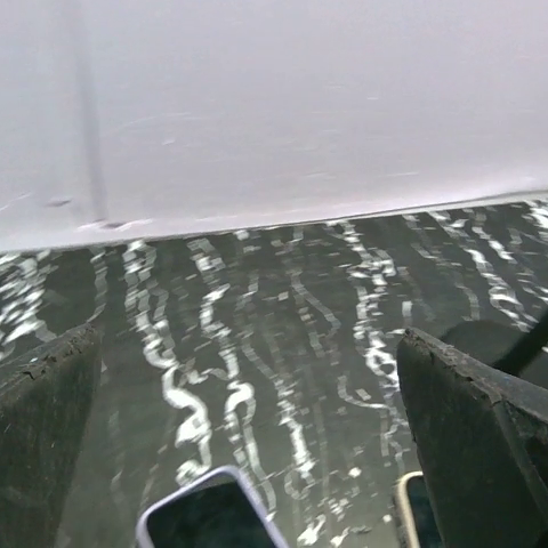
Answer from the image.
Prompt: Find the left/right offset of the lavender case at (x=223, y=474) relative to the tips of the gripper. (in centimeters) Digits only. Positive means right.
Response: -2.0

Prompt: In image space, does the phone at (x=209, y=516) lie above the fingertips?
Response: no

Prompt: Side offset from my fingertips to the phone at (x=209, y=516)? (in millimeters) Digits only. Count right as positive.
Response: -27

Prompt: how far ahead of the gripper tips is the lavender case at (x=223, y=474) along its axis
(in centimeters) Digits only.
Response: 3.0

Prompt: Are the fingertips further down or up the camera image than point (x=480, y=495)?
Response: up

